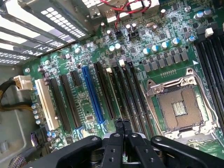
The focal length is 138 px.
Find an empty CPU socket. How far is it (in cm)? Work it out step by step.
Location: (180, 106)
Edge pixels: (174, 89), (185, 128)
Size in the image = √((185 - 174)² + (128 - 89)²) = 41 px
Real size ≈ 5.8 cm
Distance from the camera = focal length × real size / size in the image = 138 × 5.8 / 41 = 19.5 cm
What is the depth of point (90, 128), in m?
0.224
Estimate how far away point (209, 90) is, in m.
0.186
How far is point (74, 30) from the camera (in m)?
0.179
